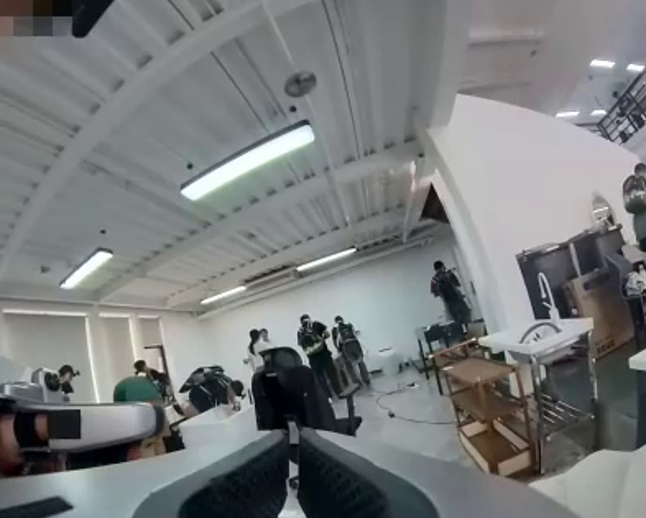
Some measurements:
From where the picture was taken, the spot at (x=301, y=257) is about 4.68m away.
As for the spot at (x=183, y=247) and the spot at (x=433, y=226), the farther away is the spot at (x=433, y=226).
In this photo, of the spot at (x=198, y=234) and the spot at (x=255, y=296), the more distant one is the spot at (x=255, y=296).
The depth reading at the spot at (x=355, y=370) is 4.26m.
